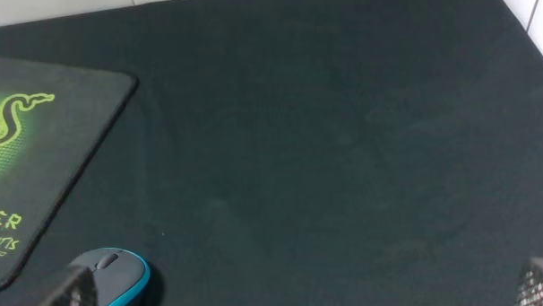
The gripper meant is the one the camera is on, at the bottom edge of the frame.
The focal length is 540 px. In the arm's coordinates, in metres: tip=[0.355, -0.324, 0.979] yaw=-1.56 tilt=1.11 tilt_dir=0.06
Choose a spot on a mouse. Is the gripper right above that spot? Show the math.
Mouse: pixel (115, 275)
Going straight down, the gripper lands: below the picture
Error right in the picture ≈ -0.144 m
Error up in the picture ≈ 0.136 m
Picture right, in the arm's axes = (cos(yaw), sin(yaw)) = (cos(-1.56), sin(-1.56)) = (0.011, -1.000)
Picture up, in the arm's axes = (-sin(yaw), cos(yaw)) = (1.000, 0.011)
Move = error right × picture right + error up × picture up = -0.144 × (0.011, -1.000) + 0.136 × (1.000, 0.011) = (0.134, 0.145) m
New position = tip + move = (0.355, -0.324) + (0.134, 0.145) = (0.489, -0.179) m
Length of the move = √(0.134² + 0.145²) = 0.197 m
Lined up (within 0.02 m)? 0.197 ≥ 0.02, so no
